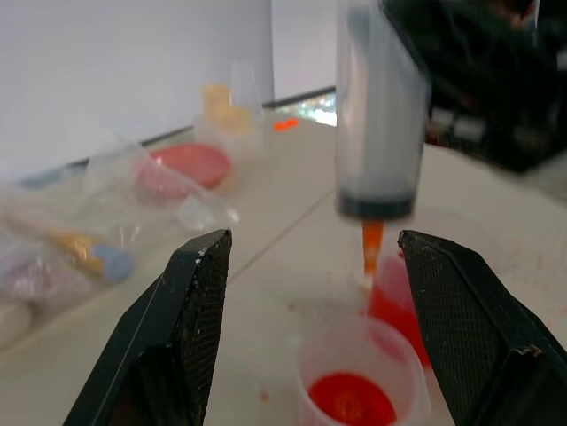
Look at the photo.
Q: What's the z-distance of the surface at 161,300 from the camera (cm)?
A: 6.5
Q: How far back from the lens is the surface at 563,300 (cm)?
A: 36.5
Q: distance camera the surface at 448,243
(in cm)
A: 8.3
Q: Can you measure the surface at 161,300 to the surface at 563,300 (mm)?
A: 445
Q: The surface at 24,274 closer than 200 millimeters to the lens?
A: no
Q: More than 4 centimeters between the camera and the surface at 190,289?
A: yes
